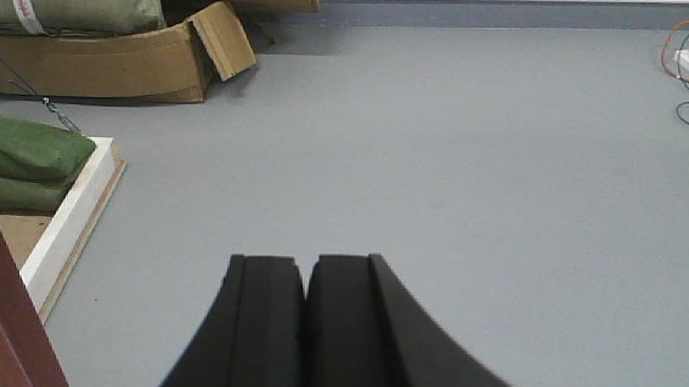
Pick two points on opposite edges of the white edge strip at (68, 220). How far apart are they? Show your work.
Actual size ~ 7.5 cm
Endpoints: (54, 213), (82, 228)
Size in the image = sqrt((82 - 54)**2 + (228 - 213)**2) = 32 px
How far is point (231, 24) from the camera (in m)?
1.93
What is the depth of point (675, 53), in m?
2.04
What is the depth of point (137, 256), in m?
1.35
